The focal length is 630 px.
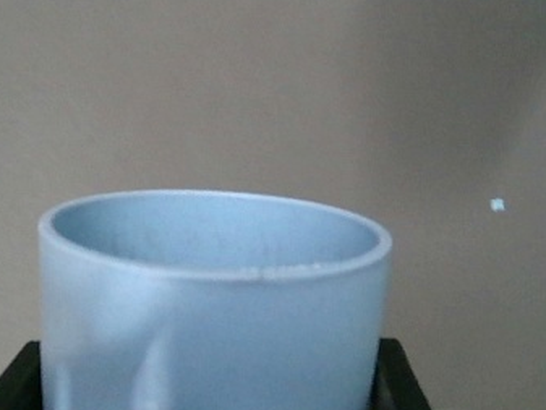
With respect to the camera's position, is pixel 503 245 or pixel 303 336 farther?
pixel 503 245

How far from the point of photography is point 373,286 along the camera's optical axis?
129mm

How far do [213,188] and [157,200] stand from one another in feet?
0.59

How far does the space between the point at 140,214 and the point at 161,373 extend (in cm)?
6.1

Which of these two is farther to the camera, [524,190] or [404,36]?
[524,190]

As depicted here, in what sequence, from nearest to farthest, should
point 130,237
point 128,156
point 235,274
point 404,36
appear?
point 235,274
point 130,237
point 404,36
point 128,156

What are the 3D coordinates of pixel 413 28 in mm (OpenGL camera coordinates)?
(73, 91, -321)

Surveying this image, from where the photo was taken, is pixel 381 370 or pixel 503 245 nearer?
pixel 381 370

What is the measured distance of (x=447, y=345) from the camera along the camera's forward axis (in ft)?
1.22

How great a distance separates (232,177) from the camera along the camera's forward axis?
0.34 m

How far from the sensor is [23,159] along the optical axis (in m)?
0.34

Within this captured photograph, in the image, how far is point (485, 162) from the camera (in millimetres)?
341

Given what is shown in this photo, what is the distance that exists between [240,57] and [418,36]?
93 mm

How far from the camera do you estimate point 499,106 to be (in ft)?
1.09

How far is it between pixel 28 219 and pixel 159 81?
111 mm

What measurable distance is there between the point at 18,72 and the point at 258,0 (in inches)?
5.35

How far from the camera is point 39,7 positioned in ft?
1.05

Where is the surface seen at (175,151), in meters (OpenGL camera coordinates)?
(-0.053, 0.030, -0.341)

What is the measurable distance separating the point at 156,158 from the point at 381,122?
0.12 metres

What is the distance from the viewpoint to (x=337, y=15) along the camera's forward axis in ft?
1.05

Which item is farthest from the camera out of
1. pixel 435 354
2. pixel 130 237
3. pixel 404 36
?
pixel 435 354

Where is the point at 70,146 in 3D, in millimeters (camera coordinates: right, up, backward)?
(-112, 32, -341)

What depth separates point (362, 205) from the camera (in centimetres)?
34.9
